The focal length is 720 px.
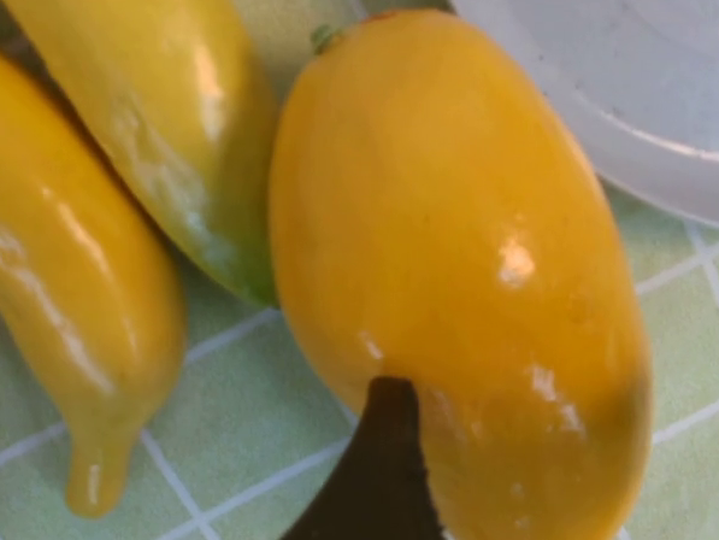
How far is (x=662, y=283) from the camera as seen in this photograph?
0.182 metres

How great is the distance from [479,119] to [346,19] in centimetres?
6.3

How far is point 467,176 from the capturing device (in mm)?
111

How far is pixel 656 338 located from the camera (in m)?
0.184

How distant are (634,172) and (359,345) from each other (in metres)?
0.093

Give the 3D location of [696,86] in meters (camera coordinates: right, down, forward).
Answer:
(0.077, -0.042, 0.169)

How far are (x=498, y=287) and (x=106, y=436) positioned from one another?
93mm

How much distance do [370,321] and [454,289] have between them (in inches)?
0.55

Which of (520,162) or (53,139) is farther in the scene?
(53,139)

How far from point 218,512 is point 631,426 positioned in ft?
0.363

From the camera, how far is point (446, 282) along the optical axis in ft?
0.361

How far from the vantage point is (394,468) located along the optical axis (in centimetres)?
8.2

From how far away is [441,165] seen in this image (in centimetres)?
11.1

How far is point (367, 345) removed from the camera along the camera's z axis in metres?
0.114

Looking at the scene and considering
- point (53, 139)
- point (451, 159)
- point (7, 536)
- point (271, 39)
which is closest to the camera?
point (451, 159)

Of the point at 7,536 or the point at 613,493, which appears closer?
the point at 613,493

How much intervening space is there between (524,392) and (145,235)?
3.22 inches

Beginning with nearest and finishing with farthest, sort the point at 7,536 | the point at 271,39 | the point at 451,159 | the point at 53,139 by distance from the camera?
the point at 451,159 < the point at 53,139 < the point at 271,39 < the point at 7,536

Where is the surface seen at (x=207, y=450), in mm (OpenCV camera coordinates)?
(-38, 46, 183)

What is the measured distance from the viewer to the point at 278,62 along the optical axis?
0.164 metres

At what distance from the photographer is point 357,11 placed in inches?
6.41

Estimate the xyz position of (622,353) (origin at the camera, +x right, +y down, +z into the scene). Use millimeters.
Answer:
(42, 13, 118)

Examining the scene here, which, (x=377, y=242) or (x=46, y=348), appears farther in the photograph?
(x=46, y=348)
